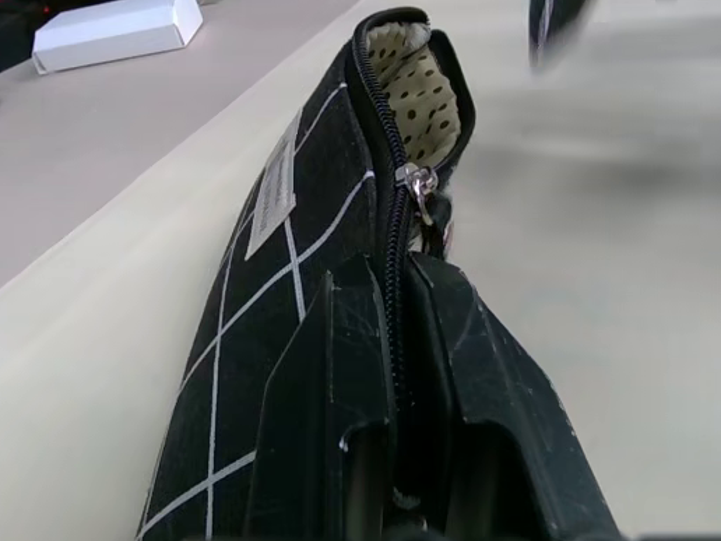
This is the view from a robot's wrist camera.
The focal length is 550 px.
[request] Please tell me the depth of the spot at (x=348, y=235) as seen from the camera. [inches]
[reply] 4.5 inches
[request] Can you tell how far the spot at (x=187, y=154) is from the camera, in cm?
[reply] 35.3 centimeters
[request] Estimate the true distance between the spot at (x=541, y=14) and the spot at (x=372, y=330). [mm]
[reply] 155 millimeters
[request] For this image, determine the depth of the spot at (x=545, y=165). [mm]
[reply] 271 millimeters
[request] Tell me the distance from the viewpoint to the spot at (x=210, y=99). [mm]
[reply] 425 millimeters
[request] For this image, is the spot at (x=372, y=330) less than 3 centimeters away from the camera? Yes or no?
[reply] no
